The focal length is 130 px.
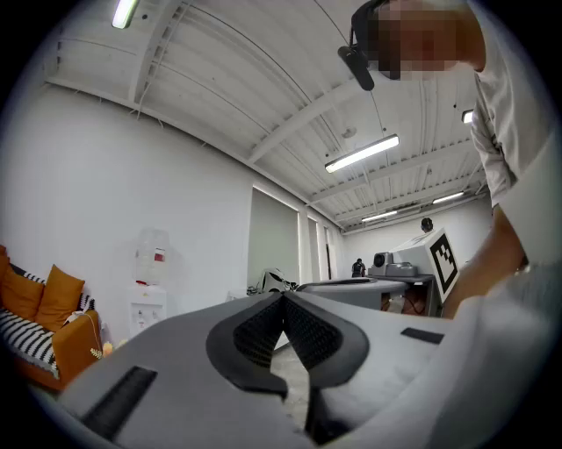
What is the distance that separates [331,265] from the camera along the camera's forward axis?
4191 millimetres

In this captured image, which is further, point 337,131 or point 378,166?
point 378,166

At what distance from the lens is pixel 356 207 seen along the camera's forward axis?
406.0cm

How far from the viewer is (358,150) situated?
64.58 inches

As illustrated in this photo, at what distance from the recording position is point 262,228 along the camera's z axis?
2336 millimetres

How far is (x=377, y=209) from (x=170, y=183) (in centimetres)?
502.4

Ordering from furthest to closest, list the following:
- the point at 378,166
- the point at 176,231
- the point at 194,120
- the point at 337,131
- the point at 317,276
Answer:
the point at 317,276, the point at 378,166, the point at 337,131, the point at 194,120, the point at 176,231

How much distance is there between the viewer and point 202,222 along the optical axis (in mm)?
1464

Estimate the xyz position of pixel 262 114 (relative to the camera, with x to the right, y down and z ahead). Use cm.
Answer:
(-25.3, -152.3, 149.4)

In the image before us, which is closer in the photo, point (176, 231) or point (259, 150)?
point (176, 231)

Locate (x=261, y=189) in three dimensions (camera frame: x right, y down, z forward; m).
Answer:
(-0.401, -0.704, 2.552)

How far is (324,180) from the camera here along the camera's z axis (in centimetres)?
286.8

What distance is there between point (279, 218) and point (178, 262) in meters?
1.99

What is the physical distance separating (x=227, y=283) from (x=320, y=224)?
11.303 feet

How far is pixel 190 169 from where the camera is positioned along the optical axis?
146.9 centimetres

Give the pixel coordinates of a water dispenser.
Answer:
(152, 289)

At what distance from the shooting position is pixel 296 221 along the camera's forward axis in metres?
3.25

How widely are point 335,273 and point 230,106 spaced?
4.89 meters
